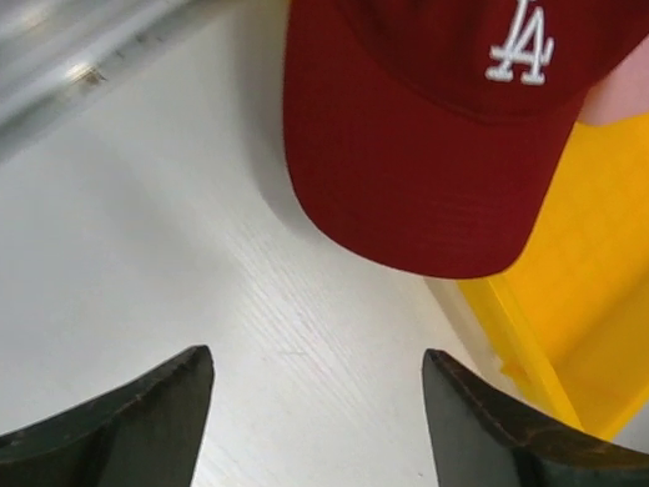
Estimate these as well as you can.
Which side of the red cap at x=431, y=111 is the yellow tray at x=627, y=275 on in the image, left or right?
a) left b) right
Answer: b
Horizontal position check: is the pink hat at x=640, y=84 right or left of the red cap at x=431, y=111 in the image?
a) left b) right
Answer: b
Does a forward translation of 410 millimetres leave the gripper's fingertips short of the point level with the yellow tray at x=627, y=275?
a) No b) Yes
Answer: a
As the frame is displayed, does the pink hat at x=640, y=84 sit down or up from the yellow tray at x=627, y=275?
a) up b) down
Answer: a
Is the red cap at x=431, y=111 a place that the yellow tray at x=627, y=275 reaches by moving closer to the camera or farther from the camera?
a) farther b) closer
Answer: b
